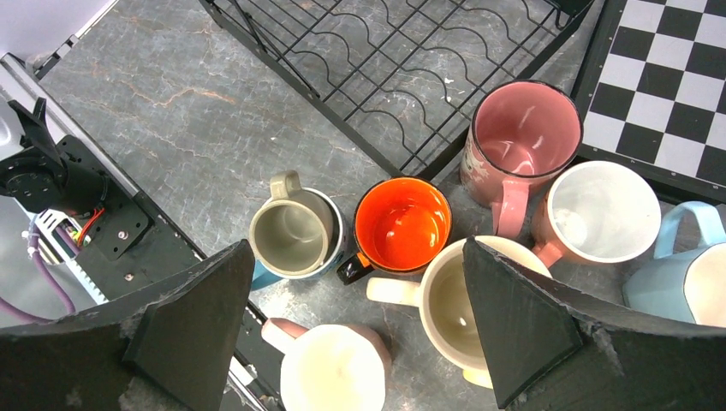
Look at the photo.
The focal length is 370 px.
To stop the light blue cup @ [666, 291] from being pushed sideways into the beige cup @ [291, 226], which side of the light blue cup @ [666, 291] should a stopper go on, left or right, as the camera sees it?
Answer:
left
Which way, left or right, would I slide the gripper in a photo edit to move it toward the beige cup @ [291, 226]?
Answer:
left
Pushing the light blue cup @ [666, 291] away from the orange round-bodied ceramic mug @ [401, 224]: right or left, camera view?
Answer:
right
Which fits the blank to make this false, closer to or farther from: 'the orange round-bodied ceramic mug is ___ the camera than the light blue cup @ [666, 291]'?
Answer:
closer to
